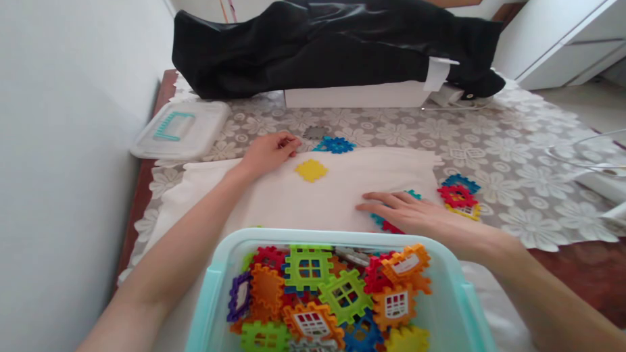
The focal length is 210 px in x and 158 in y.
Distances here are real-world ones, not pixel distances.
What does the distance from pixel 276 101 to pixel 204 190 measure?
36.4 centimetres

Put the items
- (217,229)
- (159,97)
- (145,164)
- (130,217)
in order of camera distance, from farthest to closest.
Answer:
(159,97) → (145,164) → (130,217) → (217,229)

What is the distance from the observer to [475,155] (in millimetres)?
480

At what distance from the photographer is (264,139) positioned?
381mm

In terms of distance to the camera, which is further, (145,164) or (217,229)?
(145,164)

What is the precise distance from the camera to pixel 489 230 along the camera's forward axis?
251mm

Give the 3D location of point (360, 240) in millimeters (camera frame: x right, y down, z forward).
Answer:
(49, 88, 233)

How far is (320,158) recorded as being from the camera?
17.08 inches

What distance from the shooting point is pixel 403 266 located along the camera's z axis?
24.0cm

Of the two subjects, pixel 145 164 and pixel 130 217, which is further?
pixel 145 164

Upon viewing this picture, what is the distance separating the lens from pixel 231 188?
33.5 cm

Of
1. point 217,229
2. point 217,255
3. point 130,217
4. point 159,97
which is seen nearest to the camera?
point 217,255

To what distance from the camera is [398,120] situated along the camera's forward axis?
0.54 meters

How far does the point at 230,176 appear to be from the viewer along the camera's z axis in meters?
0.34

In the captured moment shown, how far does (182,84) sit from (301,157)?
519 millimetres

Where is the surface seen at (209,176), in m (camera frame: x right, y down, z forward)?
(-0.201, 0.002, 0.397)

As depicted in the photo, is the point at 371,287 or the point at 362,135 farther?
the point at 362,135

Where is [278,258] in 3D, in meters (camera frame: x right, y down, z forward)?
(-0.043, 0.134, 0.267)

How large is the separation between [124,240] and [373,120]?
0.60 metres

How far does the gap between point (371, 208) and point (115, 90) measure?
0.63 m

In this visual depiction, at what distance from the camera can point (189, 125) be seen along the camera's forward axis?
0.49 metres

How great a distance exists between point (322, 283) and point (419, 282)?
0.358 feet

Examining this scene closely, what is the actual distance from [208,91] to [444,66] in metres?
0.52
